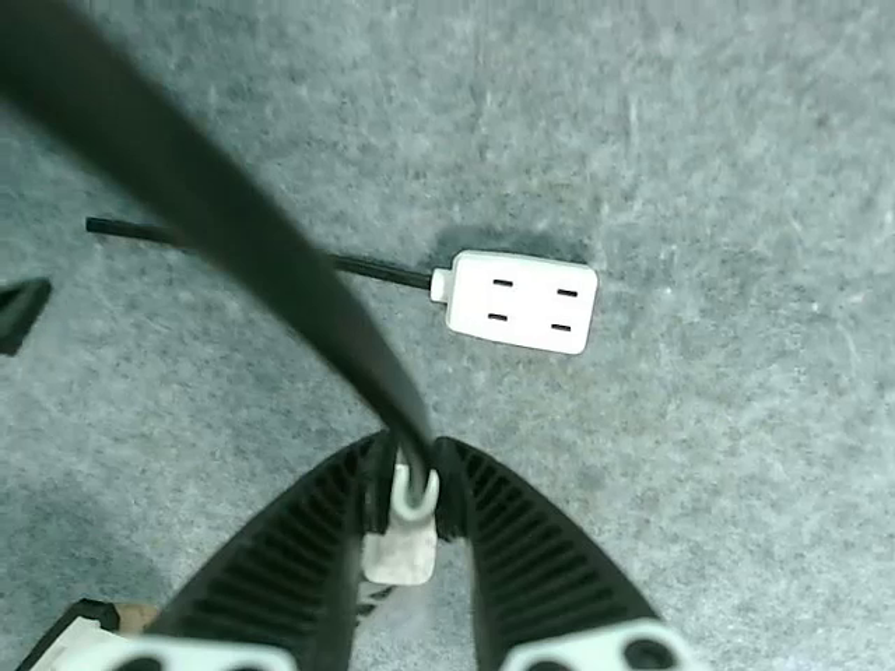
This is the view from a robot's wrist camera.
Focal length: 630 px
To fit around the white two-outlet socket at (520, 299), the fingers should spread 3 centimeters.
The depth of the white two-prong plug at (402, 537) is 12 centimeters.
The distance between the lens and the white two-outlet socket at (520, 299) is 21 centimeters.
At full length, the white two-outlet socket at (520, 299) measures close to 6 centimeters.
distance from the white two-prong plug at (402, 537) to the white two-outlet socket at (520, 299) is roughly 11 centimeters
